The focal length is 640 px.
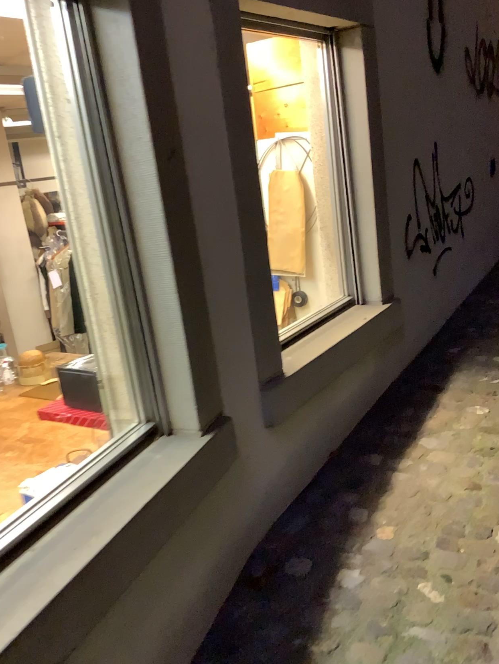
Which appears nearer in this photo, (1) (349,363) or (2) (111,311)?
(2) (111,311)

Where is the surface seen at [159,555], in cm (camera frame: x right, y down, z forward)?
(-21, 54, 153)

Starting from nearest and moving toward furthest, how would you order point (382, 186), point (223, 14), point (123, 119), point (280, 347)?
1. point (123, 119)
2. point (223, 14)
3. point (280, 347)
4. point (382, 186)

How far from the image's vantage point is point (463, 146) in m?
3.93

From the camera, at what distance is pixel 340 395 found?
2.54 meters

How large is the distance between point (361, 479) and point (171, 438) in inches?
34.0

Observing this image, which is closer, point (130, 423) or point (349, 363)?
point (130, 423)

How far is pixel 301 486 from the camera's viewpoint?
7.61ft

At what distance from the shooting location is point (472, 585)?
176 centimetres

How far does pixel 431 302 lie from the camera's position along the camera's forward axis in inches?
136

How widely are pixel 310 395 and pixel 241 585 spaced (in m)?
0.71

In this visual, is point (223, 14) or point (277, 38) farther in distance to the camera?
point (277, 38)

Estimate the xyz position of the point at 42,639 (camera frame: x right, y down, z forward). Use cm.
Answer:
(-36, 54, 111)

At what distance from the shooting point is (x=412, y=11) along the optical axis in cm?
317

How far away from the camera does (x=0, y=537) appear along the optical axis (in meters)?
1.27

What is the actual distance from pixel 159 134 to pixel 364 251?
1.47 m

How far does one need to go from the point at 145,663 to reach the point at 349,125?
219 centimetres

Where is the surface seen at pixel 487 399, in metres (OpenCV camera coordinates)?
(0.98, 0.28, 2.66)

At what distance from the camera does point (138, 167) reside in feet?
5.11

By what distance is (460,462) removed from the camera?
230cm

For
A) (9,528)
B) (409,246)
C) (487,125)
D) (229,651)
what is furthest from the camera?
(487,125)

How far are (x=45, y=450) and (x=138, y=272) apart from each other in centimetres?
147

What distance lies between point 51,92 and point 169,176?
400 millimetres
